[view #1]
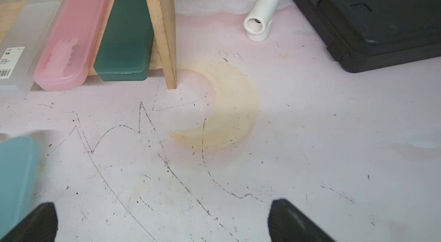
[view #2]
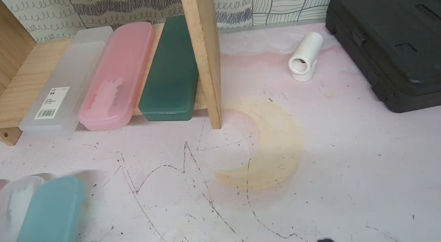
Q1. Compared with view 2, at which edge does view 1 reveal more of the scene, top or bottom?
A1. bottom

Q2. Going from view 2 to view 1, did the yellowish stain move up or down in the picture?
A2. up

